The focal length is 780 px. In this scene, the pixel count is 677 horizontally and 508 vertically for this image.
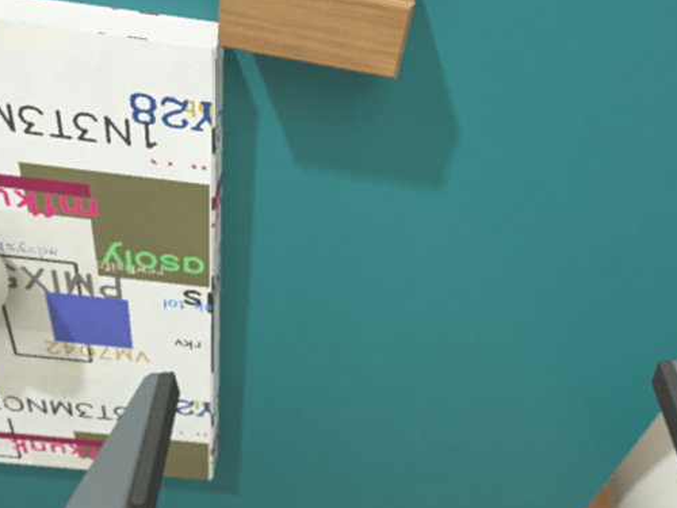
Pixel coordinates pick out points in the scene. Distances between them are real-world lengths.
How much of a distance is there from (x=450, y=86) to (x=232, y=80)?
73 mm

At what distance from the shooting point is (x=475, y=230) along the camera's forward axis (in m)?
0.300

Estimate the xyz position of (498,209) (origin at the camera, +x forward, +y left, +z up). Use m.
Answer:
(0.293, -0.061, 0.017)

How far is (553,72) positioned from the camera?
252 mm

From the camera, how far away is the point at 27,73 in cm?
24.4

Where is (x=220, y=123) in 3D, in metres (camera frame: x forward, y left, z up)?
(0.267, 0.040, 0.044)

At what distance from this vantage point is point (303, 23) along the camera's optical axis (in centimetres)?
21.3

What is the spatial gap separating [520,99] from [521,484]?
0.246 metres

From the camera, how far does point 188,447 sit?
15.01 inches

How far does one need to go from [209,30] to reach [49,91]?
53mm

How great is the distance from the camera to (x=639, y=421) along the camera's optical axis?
0.381 meters

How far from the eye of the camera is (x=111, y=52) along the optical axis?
237mm

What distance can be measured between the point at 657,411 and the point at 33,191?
297mm

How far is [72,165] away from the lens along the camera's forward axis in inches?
10.52

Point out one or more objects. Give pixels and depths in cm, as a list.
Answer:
- book (80, 224): 28.5 cm
- block (314, 3): 20.9 cm
